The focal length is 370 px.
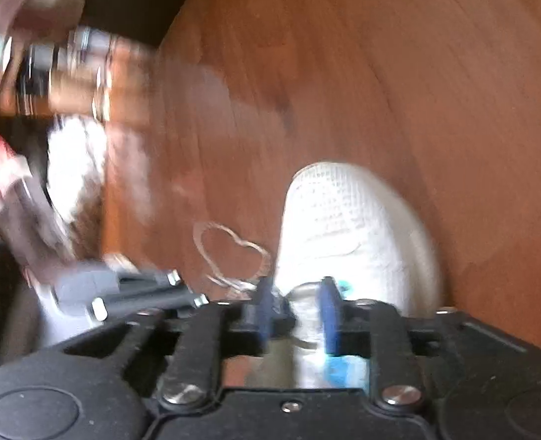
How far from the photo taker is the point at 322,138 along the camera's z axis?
0.32 m

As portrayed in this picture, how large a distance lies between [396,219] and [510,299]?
88 mm

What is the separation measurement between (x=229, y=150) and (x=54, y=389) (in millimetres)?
402

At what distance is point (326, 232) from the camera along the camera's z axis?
22.8 cm

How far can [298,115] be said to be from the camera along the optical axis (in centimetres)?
34.3

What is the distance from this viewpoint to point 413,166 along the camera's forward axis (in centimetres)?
24.4

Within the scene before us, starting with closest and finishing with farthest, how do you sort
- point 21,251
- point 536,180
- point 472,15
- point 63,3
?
point 536,180 < point 472,15 < point 63,3 < point 21,251

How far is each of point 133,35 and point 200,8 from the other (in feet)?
0.71

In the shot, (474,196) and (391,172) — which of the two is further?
(391,172)

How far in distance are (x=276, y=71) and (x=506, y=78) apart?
0.25 metres

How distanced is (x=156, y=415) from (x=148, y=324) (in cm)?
3.3

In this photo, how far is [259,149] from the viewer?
39.0 cm

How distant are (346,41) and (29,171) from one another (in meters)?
1.00

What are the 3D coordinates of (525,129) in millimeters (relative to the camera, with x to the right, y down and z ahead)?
(152, -53, 178)

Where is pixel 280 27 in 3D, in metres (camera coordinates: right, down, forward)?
(0.009, -0.216, 0.376)

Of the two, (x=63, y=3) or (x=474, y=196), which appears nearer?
(x=474, y=196)

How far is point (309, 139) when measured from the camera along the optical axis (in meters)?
0.33

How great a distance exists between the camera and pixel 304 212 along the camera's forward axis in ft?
0.80

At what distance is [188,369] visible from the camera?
0.07 metres

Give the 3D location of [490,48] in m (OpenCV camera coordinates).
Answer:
(0.144, -0.112, 0.193)

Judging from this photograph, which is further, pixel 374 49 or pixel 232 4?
pixel 232 4

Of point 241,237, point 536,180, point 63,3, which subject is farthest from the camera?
point 63,3

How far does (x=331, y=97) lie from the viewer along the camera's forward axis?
0.31 meters
